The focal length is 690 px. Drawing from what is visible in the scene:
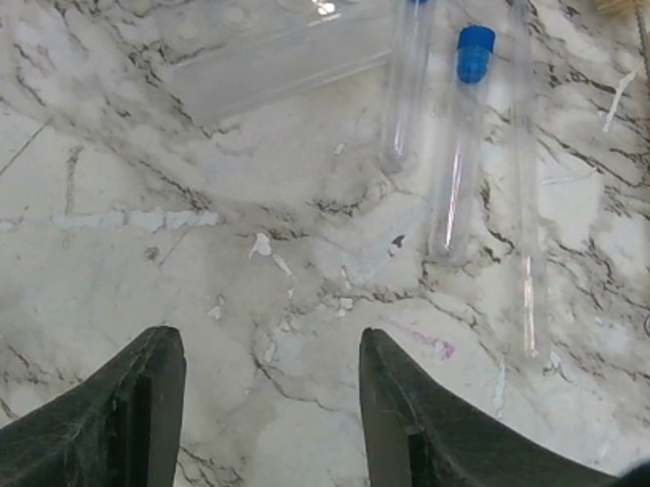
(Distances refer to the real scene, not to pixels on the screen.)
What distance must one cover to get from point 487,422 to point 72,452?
2.12 inches

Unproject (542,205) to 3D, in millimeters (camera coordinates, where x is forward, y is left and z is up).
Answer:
(238, -73, 13)

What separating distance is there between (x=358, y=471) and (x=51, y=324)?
11.4 centimetres

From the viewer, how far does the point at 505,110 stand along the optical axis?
24.7cm

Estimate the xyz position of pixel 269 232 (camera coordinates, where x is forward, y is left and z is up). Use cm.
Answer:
(23.8, 1.9, 0.4)

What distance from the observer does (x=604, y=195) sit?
0.238 m

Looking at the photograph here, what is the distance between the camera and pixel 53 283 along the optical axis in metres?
0.236

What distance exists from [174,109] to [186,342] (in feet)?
0.279

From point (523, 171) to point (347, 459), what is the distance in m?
0.113

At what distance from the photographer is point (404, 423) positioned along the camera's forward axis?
90mm

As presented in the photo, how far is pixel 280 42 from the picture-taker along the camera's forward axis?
0.255 m

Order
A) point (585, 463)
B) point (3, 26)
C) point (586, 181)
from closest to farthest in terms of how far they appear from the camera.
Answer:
point (585, 463)
point (586, 181)
point (3, 26)

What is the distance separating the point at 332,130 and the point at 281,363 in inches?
3.30

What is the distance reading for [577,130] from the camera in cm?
24.4

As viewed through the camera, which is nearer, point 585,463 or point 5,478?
point 5,478

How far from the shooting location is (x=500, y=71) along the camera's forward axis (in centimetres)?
25.1

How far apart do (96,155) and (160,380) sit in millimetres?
147

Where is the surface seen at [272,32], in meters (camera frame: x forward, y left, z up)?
(0.256, 0.020, 0.077)

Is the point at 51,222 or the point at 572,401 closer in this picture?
the point at 572,401

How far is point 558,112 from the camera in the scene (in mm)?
246

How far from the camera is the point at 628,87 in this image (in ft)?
0.814

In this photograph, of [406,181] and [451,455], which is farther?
[406,181]

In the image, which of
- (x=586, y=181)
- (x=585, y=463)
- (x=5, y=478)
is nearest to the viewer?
(x=5, y=478)
